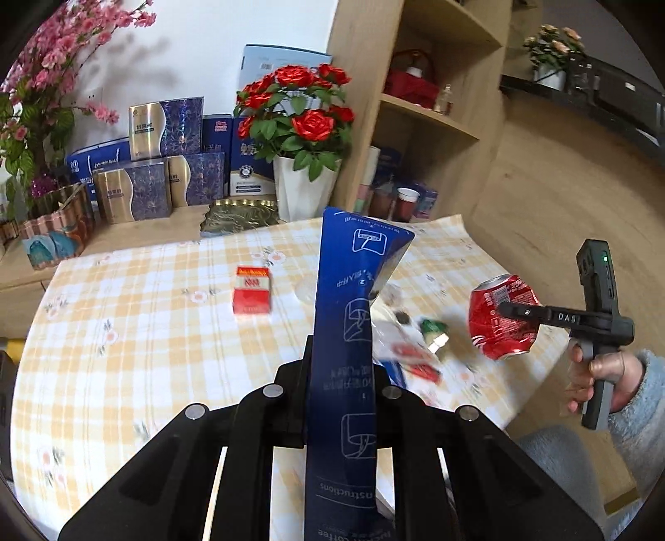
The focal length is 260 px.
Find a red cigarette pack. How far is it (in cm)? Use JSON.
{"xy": [251, 290], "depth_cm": 37.9}
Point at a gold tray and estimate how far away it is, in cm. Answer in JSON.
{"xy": [236, 212], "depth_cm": 67.4}
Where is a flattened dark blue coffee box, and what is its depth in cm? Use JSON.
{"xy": [353, 316], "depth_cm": 8.4}
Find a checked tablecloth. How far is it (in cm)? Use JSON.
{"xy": [145, 333], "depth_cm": 29.5}
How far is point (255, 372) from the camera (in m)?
0.298
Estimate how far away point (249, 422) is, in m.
0.060
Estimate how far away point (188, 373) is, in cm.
27.1
